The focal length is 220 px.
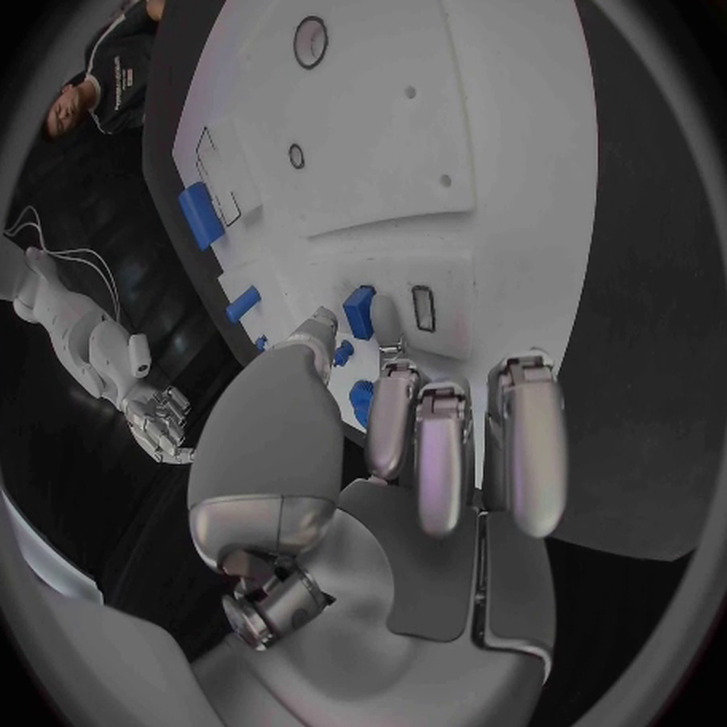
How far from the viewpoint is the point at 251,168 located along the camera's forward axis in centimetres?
12.8

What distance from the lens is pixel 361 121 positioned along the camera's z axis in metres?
0.07

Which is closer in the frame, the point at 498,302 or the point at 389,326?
the point at 498,302

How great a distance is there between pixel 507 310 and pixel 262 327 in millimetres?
256

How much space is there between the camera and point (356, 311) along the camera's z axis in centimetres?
12.0

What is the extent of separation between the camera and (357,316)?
12.1cm

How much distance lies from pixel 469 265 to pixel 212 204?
251mm

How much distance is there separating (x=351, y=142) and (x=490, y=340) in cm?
10.7

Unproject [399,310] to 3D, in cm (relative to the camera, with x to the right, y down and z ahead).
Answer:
(2.1, -2.5, 12.3)

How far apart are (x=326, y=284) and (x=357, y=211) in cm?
5.5

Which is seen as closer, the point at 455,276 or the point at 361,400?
the point at 455,276

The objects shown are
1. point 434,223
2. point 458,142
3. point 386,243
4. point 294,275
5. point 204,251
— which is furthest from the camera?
point 204,251

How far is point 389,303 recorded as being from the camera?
11.6 centimetres

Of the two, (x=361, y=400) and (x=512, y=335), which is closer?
(x=512, y=335)

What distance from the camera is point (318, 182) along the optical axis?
102 mm

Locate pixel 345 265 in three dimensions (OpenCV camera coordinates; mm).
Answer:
(-11, -48, 126)

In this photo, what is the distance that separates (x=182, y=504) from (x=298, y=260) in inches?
40.38

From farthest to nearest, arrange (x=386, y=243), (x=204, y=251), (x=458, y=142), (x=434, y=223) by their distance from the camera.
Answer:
(x=204, y=251) > (x=386, y=243) > (x=434, y=223) > (x=458, y=142)

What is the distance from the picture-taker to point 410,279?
107mm

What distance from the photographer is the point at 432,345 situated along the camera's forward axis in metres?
0.12

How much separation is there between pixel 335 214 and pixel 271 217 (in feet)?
0.25

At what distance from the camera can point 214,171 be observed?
0.413 feet

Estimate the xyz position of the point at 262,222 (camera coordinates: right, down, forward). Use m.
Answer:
(-0.086, -0.096, 0.158)
